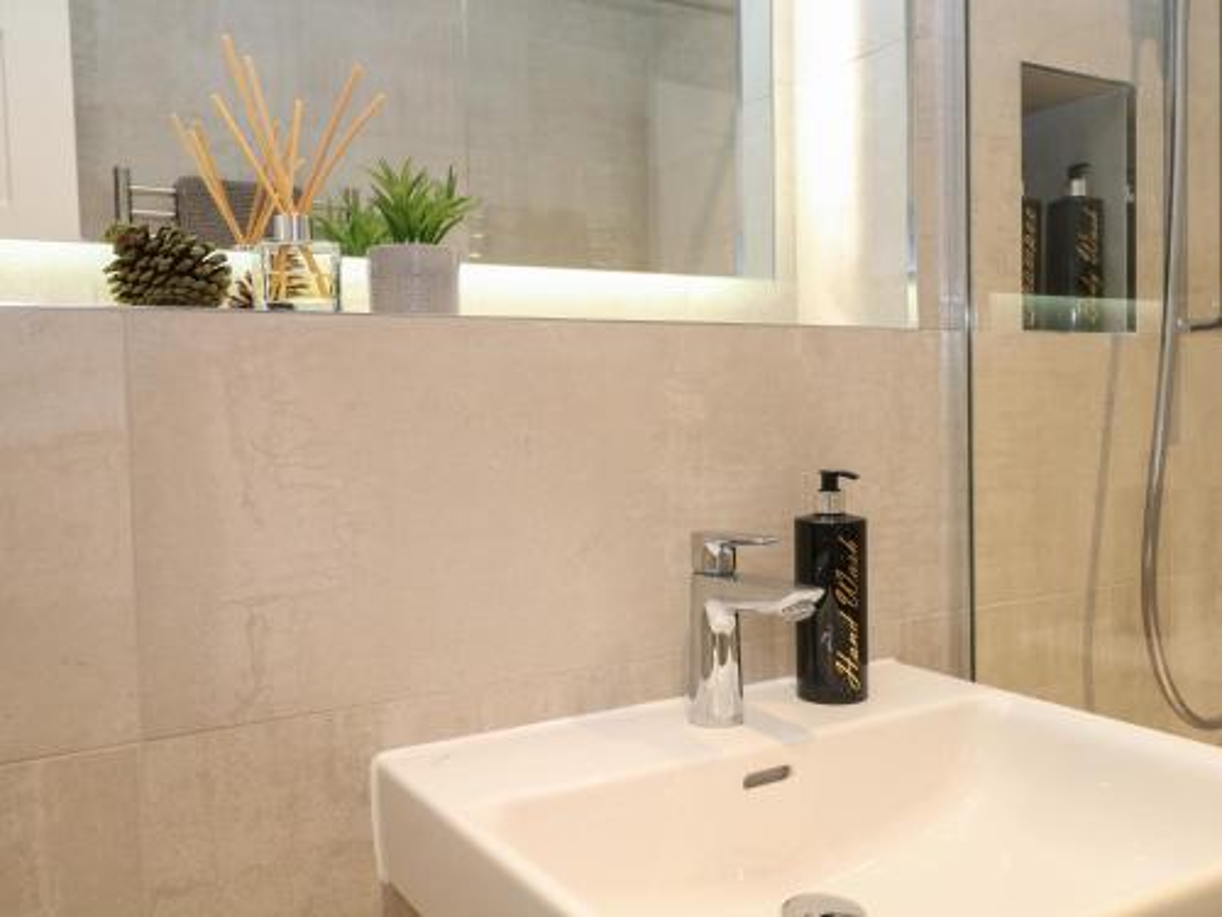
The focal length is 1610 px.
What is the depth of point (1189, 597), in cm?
155.9
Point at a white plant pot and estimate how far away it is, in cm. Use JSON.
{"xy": [414, 279], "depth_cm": 136.4}
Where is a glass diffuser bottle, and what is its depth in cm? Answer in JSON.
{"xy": [299, 267], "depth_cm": 132.2}
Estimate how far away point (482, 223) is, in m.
1.531
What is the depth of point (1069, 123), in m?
1.561
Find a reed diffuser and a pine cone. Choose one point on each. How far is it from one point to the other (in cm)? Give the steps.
Reed diffuser: at (279, 184), depth: about 138.3 cm
Pine cone: at (164, 267), depth: about 127.1 cm
Difference in the image plane: about 10.8 cm
Depth difference = 138.3 - 127.1 = 11.2 cm
Distance = sqrt(difference in the image plane^2 + depth difference^2) = sqrt(10.8^2 + 11.2^2) = 15.6 cm
